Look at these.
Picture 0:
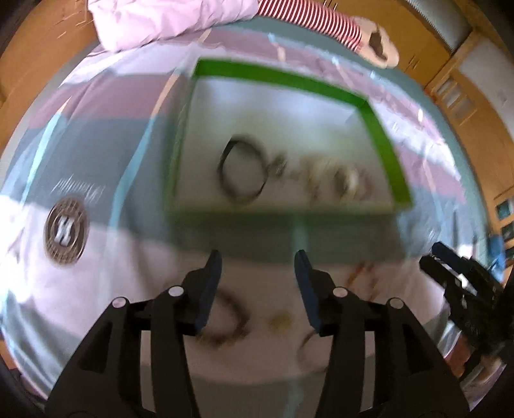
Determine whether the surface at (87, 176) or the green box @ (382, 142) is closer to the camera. the surface at (87, 176)
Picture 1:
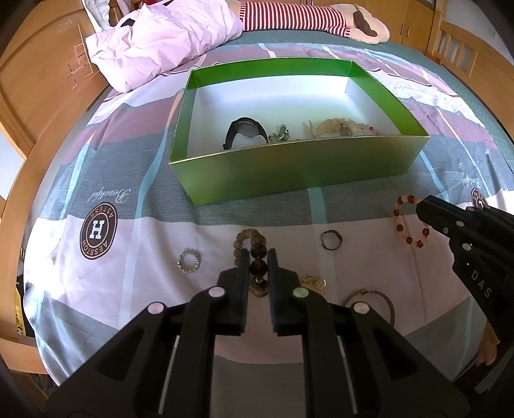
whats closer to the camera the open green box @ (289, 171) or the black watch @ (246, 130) the open green box
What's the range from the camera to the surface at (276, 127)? 26.2 cm
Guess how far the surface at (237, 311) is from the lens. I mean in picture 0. 17.0 cm
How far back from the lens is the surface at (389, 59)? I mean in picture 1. 46.3 cm
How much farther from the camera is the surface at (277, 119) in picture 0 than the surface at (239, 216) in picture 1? 7.7 cm
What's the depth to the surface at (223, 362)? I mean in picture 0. 14.5 cm
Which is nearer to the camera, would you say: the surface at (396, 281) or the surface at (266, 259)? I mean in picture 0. the surface at (266, 259)
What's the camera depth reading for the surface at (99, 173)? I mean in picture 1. 24.9 cm
